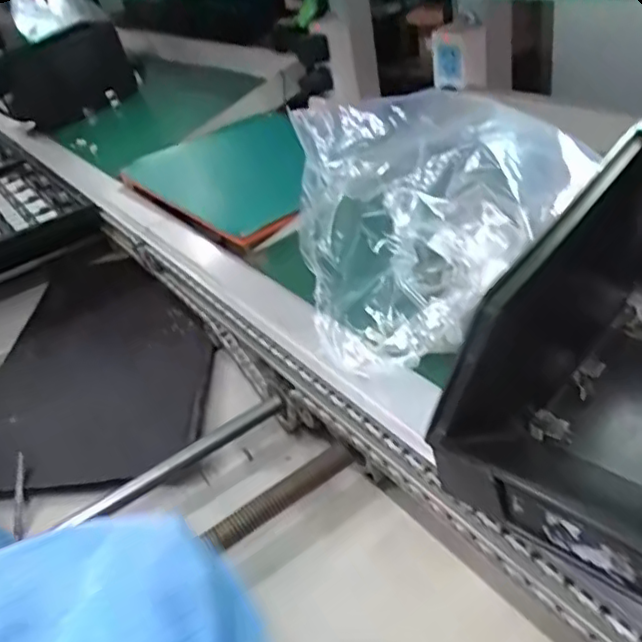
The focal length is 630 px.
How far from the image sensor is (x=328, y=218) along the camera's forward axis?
479mm

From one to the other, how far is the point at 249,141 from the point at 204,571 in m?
0.952

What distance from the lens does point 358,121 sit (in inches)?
18.56

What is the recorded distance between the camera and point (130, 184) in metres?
0.888

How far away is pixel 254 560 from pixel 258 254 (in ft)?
0.973

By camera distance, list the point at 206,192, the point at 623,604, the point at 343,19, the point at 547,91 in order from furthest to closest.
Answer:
1. the point at 206,192
2. the point at 343,19
3. the point at 547,91
4. the point at 623,604

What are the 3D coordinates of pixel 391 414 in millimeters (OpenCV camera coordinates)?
(45, 60, 404)

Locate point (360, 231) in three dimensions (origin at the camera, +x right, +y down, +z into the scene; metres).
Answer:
(0.030, -0.069, 0.483)

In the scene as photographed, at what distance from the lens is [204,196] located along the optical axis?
1101 mm

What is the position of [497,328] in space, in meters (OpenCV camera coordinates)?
(0.081, 0.003, 0.291)

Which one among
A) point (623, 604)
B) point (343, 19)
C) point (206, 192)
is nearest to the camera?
point (623, 604)

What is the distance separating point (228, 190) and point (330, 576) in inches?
32.12

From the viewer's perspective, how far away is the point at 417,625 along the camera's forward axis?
407mm

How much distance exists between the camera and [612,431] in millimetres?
364

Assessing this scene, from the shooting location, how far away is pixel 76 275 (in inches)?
40.25

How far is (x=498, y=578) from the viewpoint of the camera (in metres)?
0.450

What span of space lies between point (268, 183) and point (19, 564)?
1.038m

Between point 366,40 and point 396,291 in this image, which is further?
point 366,40

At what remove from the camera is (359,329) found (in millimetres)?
455

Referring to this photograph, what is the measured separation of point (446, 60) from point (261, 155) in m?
0.454

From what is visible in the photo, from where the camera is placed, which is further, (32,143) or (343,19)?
(32,143)

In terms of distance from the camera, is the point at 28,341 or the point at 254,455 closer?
the point at 254,455

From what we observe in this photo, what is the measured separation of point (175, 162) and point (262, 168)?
7.51 inches
